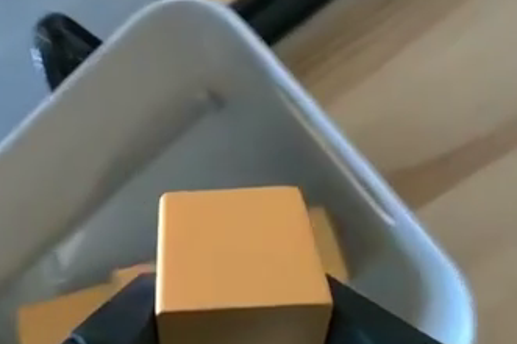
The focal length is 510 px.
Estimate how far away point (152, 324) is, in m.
0.084
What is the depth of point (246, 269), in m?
0.090
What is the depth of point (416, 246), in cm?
14.9
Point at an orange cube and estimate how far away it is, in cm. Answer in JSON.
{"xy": [244, 285], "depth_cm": 8.8}
